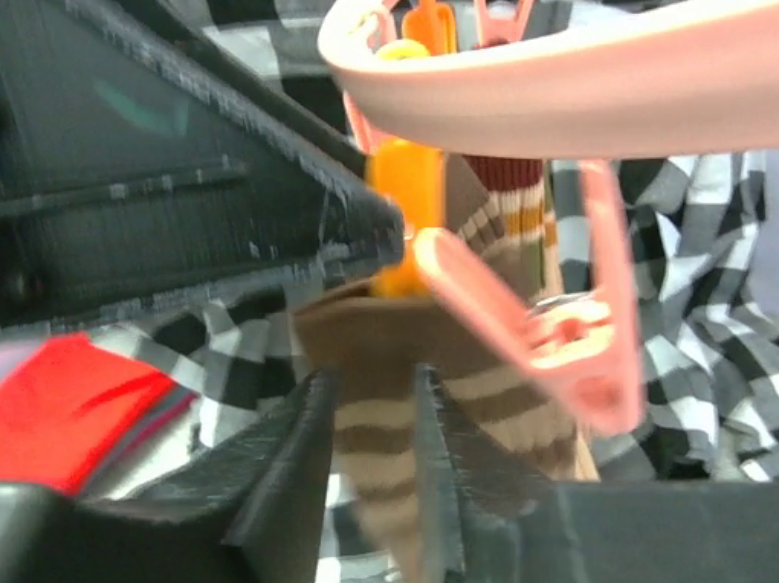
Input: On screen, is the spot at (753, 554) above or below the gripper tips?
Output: below
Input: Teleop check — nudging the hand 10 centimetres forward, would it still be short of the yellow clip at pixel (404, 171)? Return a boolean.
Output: false
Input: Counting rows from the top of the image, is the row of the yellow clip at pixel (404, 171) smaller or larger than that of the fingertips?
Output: smaller
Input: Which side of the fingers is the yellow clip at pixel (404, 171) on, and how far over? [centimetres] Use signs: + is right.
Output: +0.8
